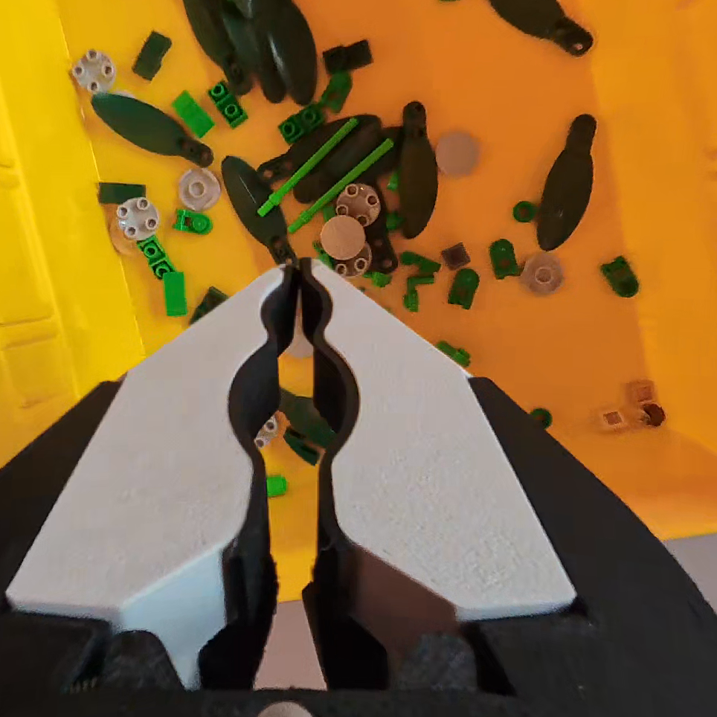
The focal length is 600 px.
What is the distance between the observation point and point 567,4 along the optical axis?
0.207 meters

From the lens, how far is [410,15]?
0.207 m

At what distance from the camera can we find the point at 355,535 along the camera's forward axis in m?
0.073

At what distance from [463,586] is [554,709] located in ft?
0.045

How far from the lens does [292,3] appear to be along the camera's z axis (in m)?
0.202

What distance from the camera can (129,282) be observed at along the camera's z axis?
0.732 ft

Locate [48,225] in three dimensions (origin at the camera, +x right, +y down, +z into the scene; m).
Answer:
(-0.101, -0.044, 0.181)

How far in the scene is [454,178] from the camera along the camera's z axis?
21.7 cm

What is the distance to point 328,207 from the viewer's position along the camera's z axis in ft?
0.704

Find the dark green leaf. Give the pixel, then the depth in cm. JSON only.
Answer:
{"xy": [252, 200], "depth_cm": 21.4}

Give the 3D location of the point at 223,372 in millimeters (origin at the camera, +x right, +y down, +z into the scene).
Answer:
(-23, 2, 96)

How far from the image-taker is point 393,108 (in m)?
0.213
